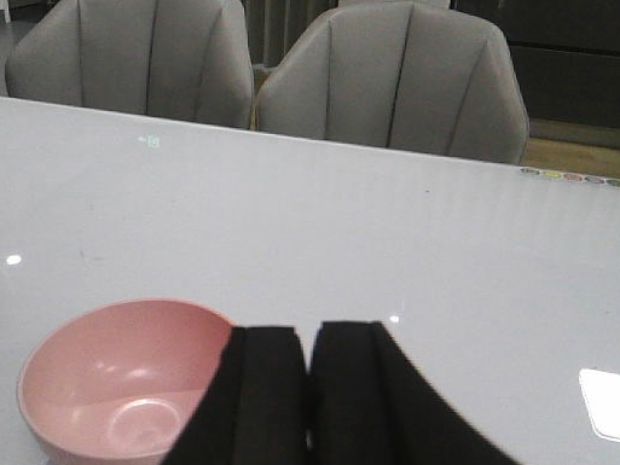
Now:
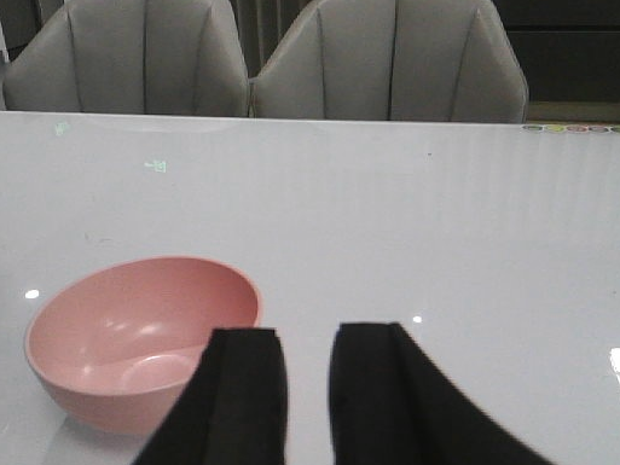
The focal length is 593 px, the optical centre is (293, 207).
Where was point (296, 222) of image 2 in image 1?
[290, 257]
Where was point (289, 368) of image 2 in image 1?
hidden
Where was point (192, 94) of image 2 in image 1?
[196, 94]
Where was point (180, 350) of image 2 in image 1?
[166, 395]
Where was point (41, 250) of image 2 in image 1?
[35, 264]
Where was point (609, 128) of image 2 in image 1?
[604, 180]
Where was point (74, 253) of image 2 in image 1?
[68, 270]
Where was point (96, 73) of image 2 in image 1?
[100, 62]
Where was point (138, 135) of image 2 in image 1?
[139, 140]
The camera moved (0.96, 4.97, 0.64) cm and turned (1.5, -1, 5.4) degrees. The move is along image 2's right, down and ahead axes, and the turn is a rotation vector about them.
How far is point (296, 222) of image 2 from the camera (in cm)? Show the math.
Same point in image 1: (290, 257)
Lens distortion: small
Without the rotation = (290, 257) rotated by (-1.5, 1, -5.4) degrees = (306, 272)
Shift in y = 272 - 222 = 50 px
Pixels from centre = 272 - 207 = 65 px
Depth = (focal length * move down - pixels from centre * move ahead) / shift = (593 * 4.97 - 65 * 0.64) / 50 = (2947.21 - 41.6) / 50 = 2905.61 / 50 = 58.1 cm
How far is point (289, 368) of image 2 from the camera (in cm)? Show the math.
Same point in image 1: hidden, so can't triangulate
Estimated depth: about 39.0 cm
